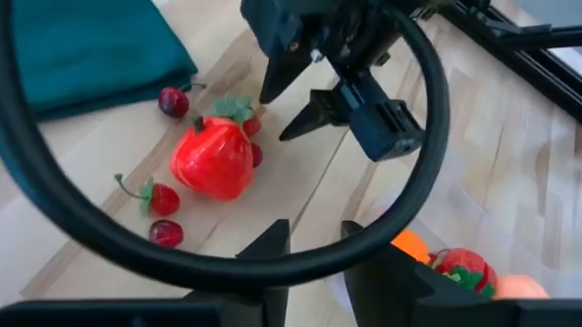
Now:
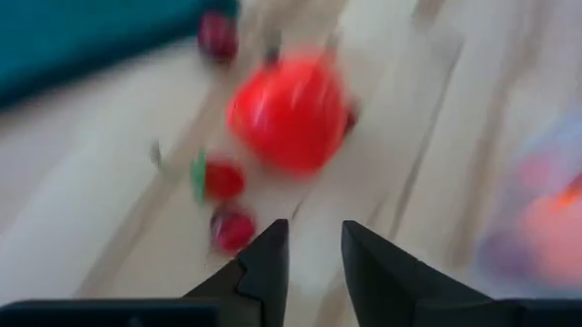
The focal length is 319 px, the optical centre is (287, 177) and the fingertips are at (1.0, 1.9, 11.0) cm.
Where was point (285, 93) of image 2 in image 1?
[211, 150]
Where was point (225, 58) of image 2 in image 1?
[176, 116]
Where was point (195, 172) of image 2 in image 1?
[144, 192]
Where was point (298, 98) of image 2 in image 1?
[220, 154]
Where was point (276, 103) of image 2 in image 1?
[205, 156]
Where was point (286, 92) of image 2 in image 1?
[212, 150]
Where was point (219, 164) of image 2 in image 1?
[162, 190]
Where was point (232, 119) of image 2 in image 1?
[172, 164]
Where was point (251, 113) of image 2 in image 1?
[188, 160]
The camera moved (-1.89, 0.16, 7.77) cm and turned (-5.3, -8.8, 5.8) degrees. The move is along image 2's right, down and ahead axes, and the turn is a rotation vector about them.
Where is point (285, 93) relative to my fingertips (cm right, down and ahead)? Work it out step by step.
In image 1: (211, 150)
Lens distortion: small
Corrected for the turn = (211, 150) rotated by (5.3, 8.8, -5.8) degrees = (257, 126)
Disparity in y = 126 - 93 = 33 px
Pixels from centre = 126 - 177 = -51 px
Depth = (focal length * move down - pixels from centre * move ahead) / disparity = (319 * 0.16 - (-51) * 7.77) / 33 = (51.04 - (-396.27)) / 33 = 447.31 / 33 = 13.6 cm
Right of the camera = (x - centre x) * depth / focal length = (285 - 287) * 13.6 / 319 = -0.1 cm
Down from the camera = (y - centre y) * depth / focal length = (93 - 177) * 13.6 / 319 = -3.6 cm
From the fingertips = (right, down, depth) - fingertips = (-0.1, -3.6, 13.6) - (1.0, 1.9, 11.0) = (-1.1, -5.5, 2.6) cm
Would the fingertips close on that exact spot? no
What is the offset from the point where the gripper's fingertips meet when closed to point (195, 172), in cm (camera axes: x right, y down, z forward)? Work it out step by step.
In image 1: (144, 192)
Lens distortion: small
Corrected for the turn = (144, 192) rotated by (5.3, 8.8, -5.8) degrees = (200, 174)
Disparity in x = 200 - 195 = 5 px, too small to triangulate
Estimated depth: about 16.4 cm
Right of the camera = (x - centre x) * depth / focal length = (195 - 287) * 16.4 / 319 = -4.7 cm
Down from the camera = (y - centre y) * depth / focal length = (172 - 177) * 16.4 / 319 = -0.3 cm
From the fingertips = (right, down, depth) - fingertips = (-4.7, -0.3, 16.4) - (1.0, 1.9, 11.0) = (-5.7, -2.2, 5.4) cm
Would the fingertips close on that exact spot? no
